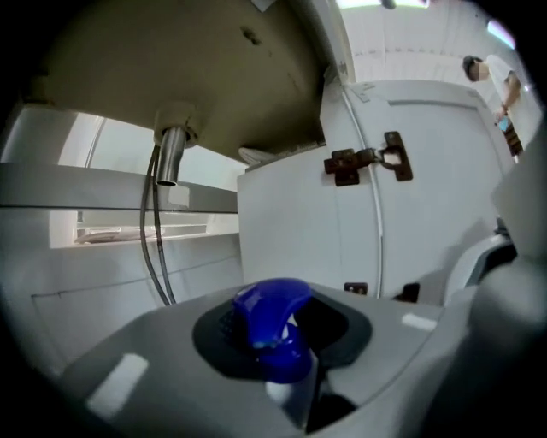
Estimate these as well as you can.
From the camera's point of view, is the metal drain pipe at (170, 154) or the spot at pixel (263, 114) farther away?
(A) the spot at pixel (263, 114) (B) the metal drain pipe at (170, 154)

(A) the spot at pixel (263, 114)

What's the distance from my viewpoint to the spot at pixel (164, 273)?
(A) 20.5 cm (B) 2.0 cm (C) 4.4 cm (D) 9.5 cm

(A) 20.5 cm

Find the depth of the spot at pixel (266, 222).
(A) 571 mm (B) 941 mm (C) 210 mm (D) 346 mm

(C) 210 mm

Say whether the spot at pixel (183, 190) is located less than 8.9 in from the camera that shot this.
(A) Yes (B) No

(B) No

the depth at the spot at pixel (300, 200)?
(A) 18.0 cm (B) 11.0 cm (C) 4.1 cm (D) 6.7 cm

(A) 18.0 cm

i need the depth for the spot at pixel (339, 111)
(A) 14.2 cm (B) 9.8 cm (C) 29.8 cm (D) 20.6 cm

(A) 14.2 cm

